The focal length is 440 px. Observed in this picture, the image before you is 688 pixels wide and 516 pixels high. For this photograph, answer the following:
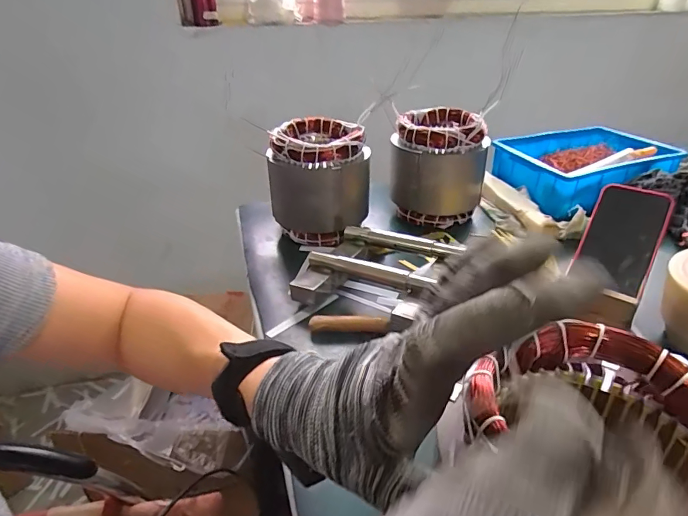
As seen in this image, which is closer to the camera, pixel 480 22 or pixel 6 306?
pixel 6 306

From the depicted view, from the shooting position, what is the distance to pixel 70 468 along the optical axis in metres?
0.532

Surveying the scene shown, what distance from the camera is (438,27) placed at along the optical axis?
1.097 metres

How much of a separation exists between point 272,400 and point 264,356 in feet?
0.115

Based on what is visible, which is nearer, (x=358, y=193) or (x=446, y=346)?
(x=446, y=346)

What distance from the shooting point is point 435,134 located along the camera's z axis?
0.650 meters

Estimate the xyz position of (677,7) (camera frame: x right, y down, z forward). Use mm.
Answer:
(996, -749, 1316)

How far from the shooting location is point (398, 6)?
3.790 feet

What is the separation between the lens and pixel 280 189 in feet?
2.153

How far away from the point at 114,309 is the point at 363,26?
3.223 feet

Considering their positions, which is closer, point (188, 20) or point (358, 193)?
point (358, 193)

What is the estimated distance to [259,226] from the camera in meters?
0.816

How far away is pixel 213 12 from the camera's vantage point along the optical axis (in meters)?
0.996

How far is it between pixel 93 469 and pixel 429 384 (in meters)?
0.548

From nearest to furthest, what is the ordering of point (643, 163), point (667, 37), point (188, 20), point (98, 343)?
point (98, 343) → point (643, 163) → point (188, 20) → point (667, 37)

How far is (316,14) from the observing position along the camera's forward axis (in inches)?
41.79

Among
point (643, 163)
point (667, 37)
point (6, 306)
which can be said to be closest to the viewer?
point (6, 306)

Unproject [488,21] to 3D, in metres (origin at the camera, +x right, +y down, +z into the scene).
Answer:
(0.374, -0.610, 1.138)

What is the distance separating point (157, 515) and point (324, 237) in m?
0.437

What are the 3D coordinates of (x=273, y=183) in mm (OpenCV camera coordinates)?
(-104, -110, 656)

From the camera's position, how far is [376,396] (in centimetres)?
19.6

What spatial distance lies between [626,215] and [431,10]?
0.742 metres

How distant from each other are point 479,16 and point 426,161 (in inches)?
28.79
